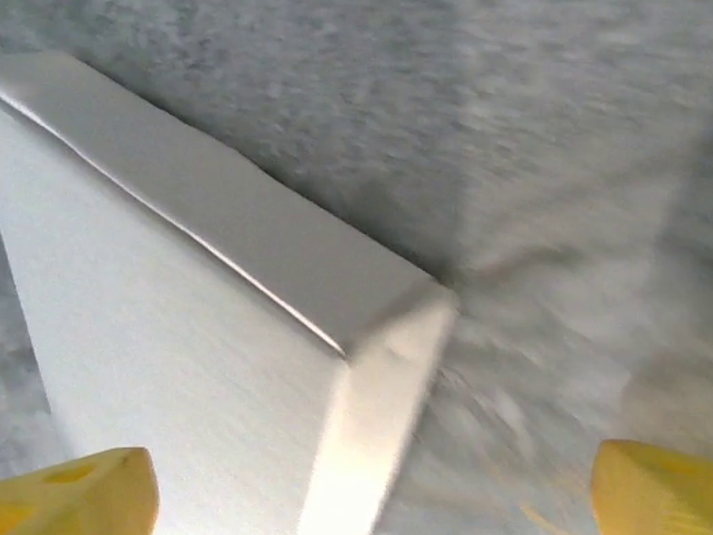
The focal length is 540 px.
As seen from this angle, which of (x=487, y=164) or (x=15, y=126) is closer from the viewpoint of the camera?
(x=487, y=164)

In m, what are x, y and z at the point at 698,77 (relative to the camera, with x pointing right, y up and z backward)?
(0.045, 0.025, -0.068)

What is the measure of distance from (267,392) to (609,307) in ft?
0.212

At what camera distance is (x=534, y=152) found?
8.6cm

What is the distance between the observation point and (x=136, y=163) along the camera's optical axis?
115 millimetres

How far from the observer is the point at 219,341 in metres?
0.108

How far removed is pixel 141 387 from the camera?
14.9 centimetres

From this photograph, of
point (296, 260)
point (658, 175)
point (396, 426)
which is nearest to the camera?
point (658, 175)

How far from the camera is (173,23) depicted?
125mm

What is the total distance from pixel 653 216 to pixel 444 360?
0.054m

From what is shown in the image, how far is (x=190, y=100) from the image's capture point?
0.133 metres

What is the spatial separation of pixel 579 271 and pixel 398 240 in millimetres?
37

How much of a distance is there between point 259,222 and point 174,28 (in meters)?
0.055

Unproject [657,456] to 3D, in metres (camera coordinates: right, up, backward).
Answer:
(0.047, -0.029, -0.081)

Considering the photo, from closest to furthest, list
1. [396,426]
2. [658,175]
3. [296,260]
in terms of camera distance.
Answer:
[658,175] < [296,260] < [396,426]

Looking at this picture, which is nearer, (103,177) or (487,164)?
(487,164)

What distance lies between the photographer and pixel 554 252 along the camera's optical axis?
91mm

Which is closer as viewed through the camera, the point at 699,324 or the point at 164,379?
the point at 699,324

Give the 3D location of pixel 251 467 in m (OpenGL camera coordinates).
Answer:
(-0.025, -0.047, -0.126)

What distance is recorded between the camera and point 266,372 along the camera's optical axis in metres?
0.102

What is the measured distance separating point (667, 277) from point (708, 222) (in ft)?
0.035

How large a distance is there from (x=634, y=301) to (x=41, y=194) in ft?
0.440

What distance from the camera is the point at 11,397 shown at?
0.414m
